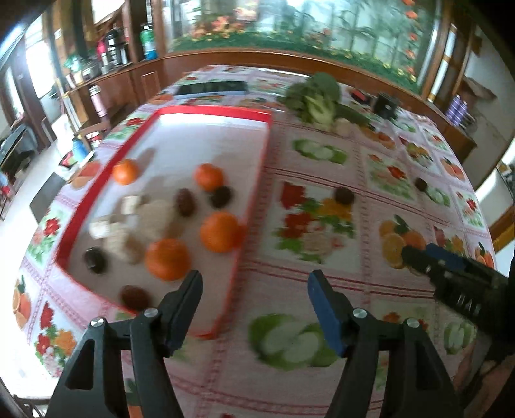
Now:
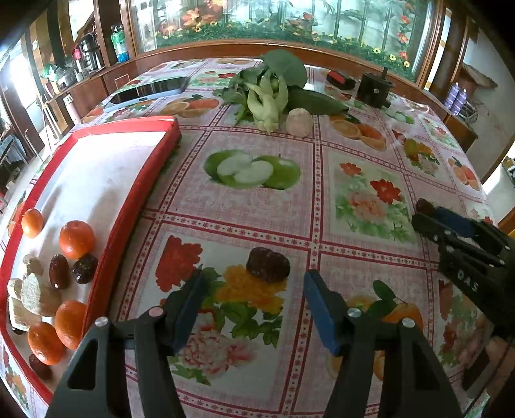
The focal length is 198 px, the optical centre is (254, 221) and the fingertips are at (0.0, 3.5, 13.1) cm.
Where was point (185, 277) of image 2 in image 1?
[298, 202]
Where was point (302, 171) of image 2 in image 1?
[348, 156]
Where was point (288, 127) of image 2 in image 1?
[337, 130]
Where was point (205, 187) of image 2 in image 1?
[296, 157]
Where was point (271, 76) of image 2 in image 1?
[321, 93]
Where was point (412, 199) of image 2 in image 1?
[413, 179]
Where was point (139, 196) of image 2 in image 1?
[265, 156]
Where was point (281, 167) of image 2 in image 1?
[337, 152]
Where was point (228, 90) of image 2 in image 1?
[290, 99]
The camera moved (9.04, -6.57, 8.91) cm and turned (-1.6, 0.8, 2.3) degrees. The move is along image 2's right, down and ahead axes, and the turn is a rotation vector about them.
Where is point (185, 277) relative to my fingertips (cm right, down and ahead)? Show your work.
Same point in image 1: (298, 202)
Lens distortion: small
Corrected for the turn = (298, 202) rotated by (1.6, -0.8, -2.3) degrees = (294, 195)
Shift in x = 294 − 185 = 109 px
Pixels from centre = 294 − 254 = 40 px
Depth = (focal length × move right − pixels from centre × move ahead) / shift = (198 × 9.04 − 40 × 8.91) / 109 = (1789.92 − 356.4) / 109 = 1433.52 / 109 = 13.2 cm
Right of the camera ≈ -4.9 cm
Down from the camera ≈ 4.0 cm
From the fingertips = (right, down, depth) − fingertips = (-4.9, 4.0, 13.2) − (0.0, 3.5, 13.1) = (-4.9, 0.5, 0.1) cm
Between the fingers? maybe
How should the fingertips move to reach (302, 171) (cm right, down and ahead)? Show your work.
Same point in image 1: (348, 156)
Lens distortion: too large to triangulate
Depth by eye ≈ 17.0 cm
Right of the camera ≈ 4.3 cm
Down from the camera ≈ -4.5 cm
From the fingertips = (right, down, depth) − fingertips = (4.3, -4.5, 17.0) − (0.0, 3.5, 13.1) = (4.3, -8.0, 3.9) cm
Between the fingers? no
